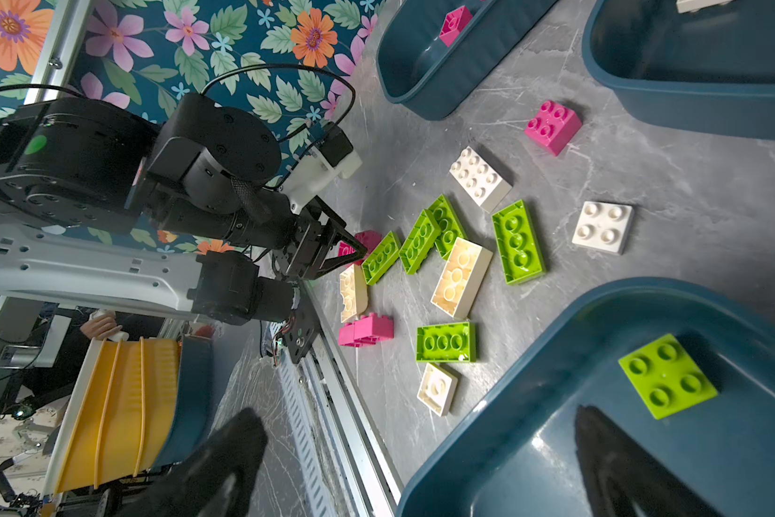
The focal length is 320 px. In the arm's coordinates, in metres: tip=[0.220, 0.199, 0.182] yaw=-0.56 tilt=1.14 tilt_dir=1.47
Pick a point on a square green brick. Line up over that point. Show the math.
Square green brick: at (666, 376)
Where the gripper would land: (592, 420)
Gap right in the picture: about 0.049 m
Gap up in the picture: about 0.020 m
Picture right, in the arm's axes = (cos(yaw), sin(yaw)) = (cos(-0.56), sin(-0.56)) = (0.847, -0.531)
Picture up, in the arm's axes = (-sin(yaw), cos(yaw)) = (0.531, 0.847)
Move = gap right * picture right + gap up * picture up = 0.049 * (0.847, -0.531) + 0.020 * (0.531, 0.847) = (0.052, -0.009) m
Goal = tip + move = (0.220, 0.199) + (0.052, -0.009) = (0.272, 0.190) m
Length of the move = sqrt(0.052^2 + (-0.009)^2) = 0.053 m
Lined up before moving (within 0.02 m)? 0.053 >= 0.02, so no
